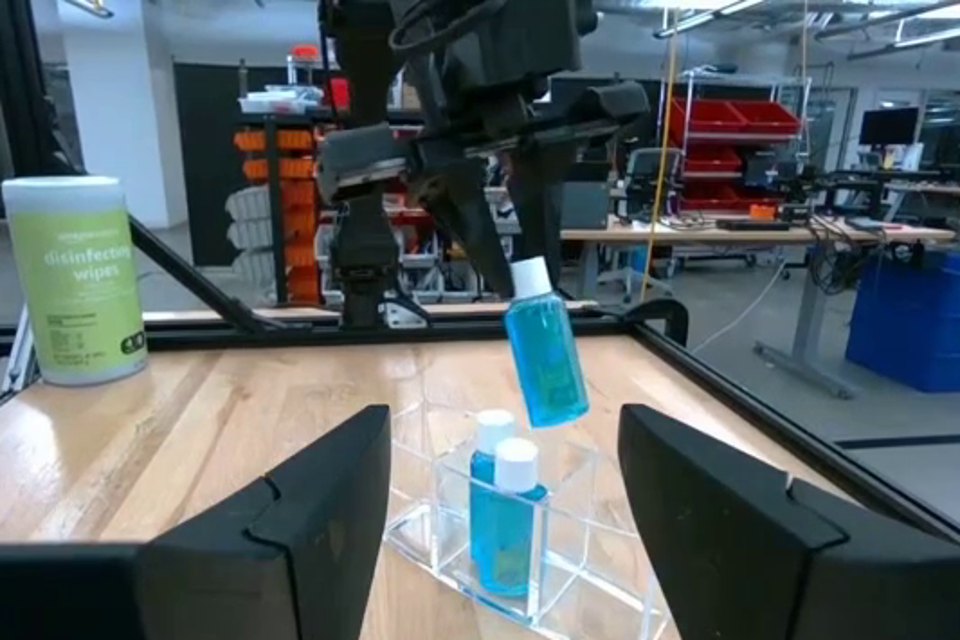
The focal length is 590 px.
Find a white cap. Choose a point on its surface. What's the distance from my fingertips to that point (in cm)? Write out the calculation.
Where the fingertips would meet: pixel (506, 427), depth ~ 10.9 cm
White cap: pixel (516, 451), depth ~ 31.1 cm
Forward = object depth - fingertip depth = 31.1 - 10.9 = 20.2 cm
Right of the fingertips ~ 2.4 cm
Down from the fingertips ~ 4.7 cm
Straight-line distance = sqrt(forward**2 + right**2 + down**2) = sqrt(20.2**2 + 2.4**2 + 4.7**2) = 20.9 cm
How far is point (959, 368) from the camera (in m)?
2.752
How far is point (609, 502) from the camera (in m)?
0.423
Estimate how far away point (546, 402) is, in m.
0.311
